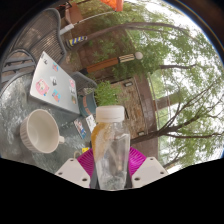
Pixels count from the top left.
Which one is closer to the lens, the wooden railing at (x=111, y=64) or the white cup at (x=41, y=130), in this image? That would be the white cup.
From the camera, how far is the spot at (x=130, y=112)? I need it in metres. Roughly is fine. Close to 3.49 metres.
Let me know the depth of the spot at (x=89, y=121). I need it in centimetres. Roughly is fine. About 62 centimetres from the camera.
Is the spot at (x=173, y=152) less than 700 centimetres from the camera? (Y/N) Y.
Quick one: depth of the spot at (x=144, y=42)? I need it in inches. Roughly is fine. Estimated at 88 inches.
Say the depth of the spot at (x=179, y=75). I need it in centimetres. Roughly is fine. I'd estimate 281 centimetres.
